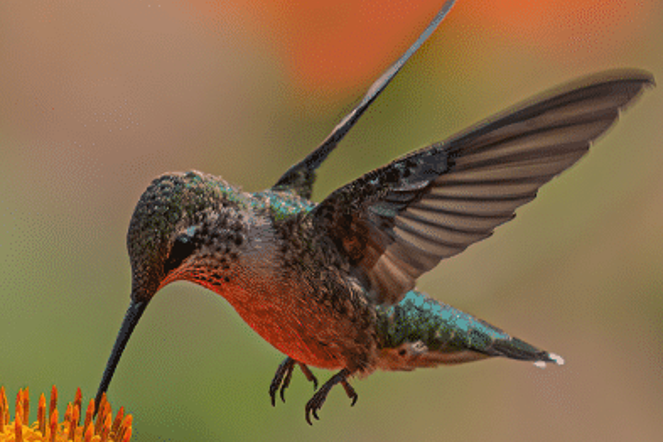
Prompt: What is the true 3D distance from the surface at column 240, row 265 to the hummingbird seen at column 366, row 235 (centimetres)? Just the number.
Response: 1.8

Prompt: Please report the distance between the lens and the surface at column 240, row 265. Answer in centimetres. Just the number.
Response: 18.7

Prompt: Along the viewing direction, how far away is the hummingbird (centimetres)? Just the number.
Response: 18.9

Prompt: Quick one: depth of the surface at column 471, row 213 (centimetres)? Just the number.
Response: 18.2

